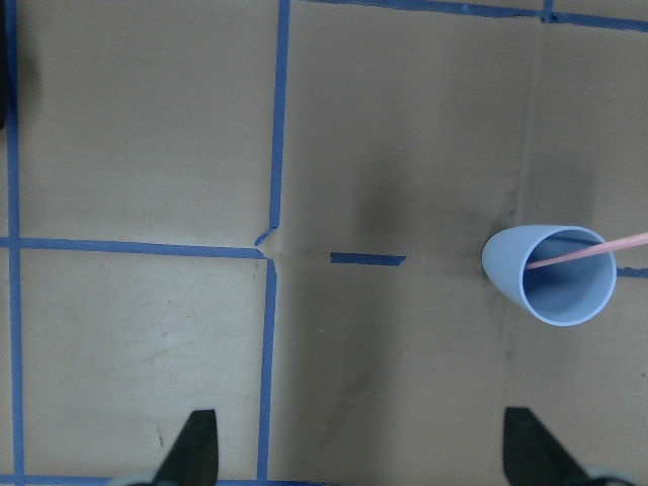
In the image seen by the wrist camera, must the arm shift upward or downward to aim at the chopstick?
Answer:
Up
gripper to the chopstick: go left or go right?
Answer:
Right
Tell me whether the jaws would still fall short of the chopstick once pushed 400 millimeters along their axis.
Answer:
No
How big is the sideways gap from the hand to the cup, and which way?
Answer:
Right by 198 millimeters
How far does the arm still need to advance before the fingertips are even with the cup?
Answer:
282 millimeters
